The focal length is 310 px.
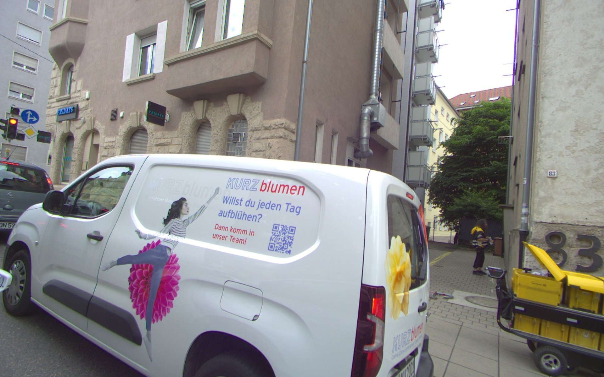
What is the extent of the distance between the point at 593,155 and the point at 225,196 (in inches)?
214

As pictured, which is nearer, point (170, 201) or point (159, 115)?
point (170, 201)

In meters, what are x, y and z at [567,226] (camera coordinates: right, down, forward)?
(3.95, 0.42, 4.65)

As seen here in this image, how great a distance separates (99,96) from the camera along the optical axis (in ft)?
42.1

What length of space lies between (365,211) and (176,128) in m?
9.83

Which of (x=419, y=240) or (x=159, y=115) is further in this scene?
(x=159, y=115)

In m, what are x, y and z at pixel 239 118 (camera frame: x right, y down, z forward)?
(-1.81, -2.13, 8.73)

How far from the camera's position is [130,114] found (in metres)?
11.4

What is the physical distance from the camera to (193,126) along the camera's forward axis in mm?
9656

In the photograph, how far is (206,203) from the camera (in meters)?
2.12

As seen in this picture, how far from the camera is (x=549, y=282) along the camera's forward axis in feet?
12.2

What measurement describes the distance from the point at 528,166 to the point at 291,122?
5.33m

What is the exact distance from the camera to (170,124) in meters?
10.1

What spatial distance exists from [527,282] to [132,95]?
1278 cm

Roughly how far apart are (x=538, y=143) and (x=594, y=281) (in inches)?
92.9

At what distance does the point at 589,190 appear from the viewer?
15.0 feet

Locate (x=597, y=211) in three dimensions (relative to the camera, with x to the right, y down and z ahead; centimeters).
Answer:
(426, 21, 449)

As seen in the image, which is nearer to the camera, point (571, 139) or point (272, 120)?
point (571, 139)

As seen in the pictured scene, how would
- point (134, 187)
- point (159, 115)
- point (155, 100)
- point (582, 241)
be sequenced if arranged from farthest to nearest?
point (155, 100), point (159, 115), point (582, 241), point (134, 187)

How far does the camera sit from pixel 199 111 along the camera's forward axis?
9284 millimetres

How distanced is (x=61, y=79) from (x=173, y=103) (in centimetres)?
919

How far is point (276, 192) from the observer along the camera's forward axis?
69.1 inches

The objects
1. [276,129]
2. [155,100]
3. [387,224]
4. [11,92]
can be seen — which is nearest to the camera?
[387,224]
